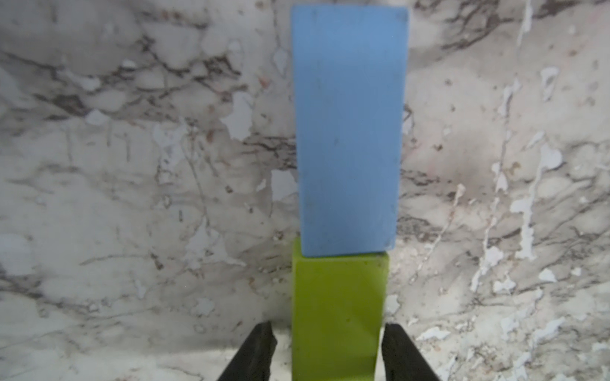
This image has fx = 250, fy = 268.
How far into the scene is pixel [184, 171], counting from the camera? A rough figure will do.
around 8 centimetres

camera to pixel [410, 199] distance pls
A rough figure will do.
around 9 centimetres

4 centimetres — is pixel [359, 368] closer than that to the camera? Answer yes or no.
no

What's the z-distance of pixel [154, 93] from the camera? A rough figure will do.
around 8 centimetres

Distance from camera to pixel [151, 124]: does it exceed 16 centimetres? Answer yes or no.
no

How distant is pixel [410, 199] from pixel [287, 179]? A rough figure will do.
around 4 centimetres

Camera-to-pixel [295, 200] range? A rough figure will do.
around 9 centimetres

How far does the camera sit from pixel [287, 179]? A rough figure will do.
around 8 centimetres

